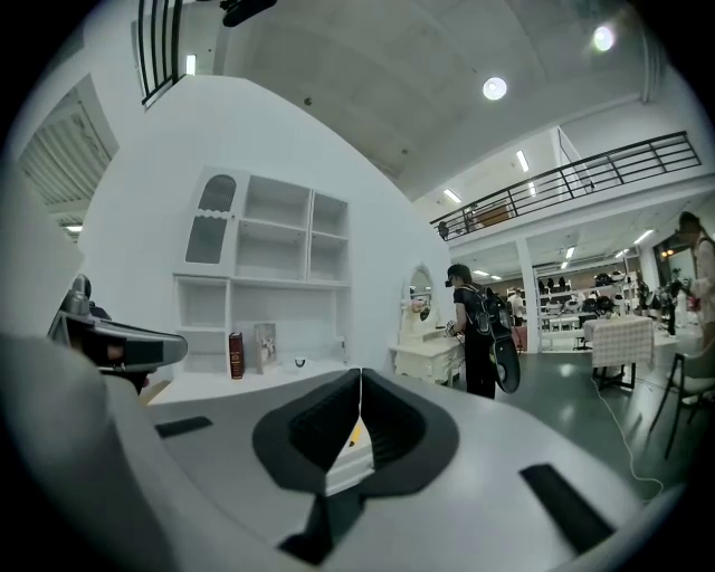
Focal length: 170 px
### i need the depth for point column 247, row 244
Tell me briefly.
Looks like 996 mm.

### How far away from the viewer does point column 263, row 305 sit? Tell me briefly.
Close to 1015 mm.

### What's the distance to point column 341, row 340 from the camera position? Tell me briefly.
Estimated at 1108 mm.

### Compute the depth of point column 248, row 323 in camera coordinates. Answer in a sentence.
That's 944 mm.

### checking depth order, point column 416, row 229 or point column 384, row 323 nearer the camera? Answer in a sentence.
It looks like point column 384, row 323 is nearer.

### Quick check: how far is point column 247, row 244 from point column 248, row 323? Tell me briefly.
Best guess: 525 mm.

